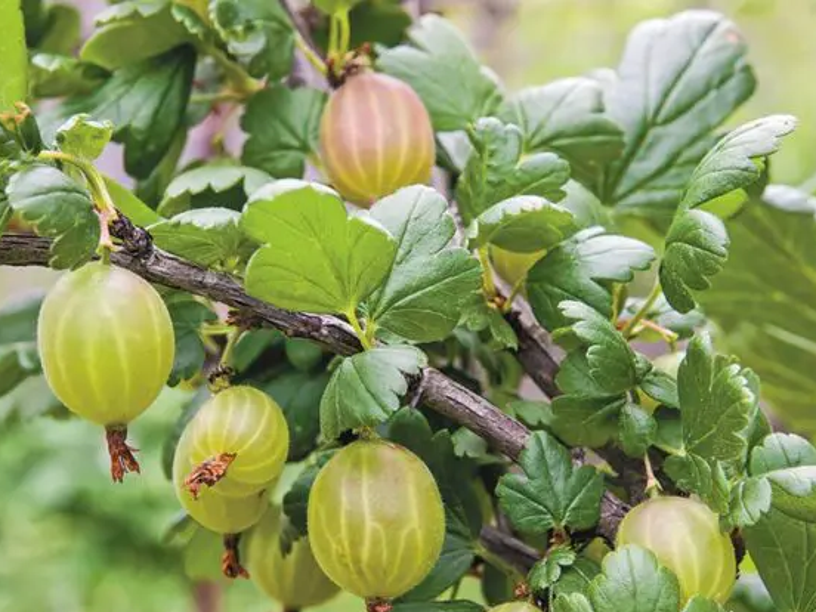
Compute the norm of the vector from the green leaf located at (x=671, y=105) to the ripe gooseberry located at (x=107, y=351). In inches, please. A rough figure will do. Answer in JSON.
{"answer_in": 5}
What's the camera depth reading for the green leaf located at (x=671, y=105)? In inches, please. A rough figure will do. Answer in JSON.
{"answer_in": 11}
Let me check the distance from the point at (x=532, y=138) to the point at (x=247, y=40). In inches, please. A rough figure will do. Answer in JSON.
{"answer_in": 2}
